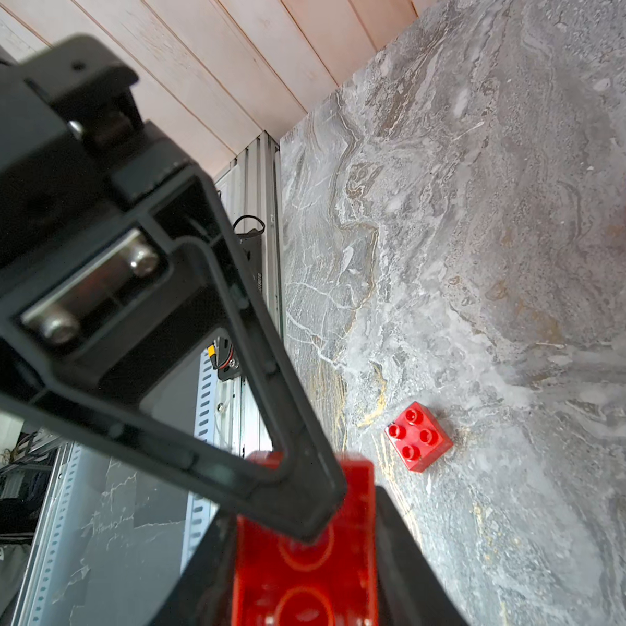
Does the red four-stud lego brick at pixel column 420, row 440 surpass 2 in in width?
no
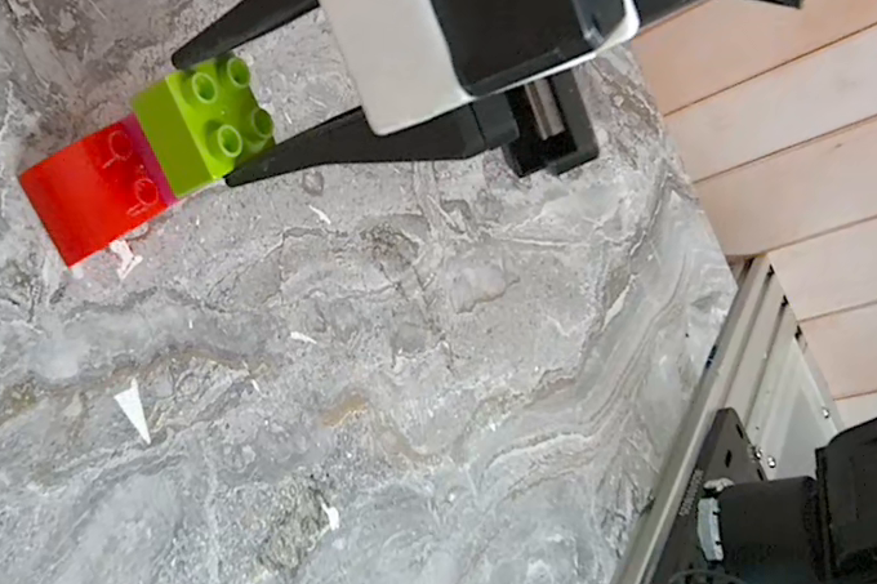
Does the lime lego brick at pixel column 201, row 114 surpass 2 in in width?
no
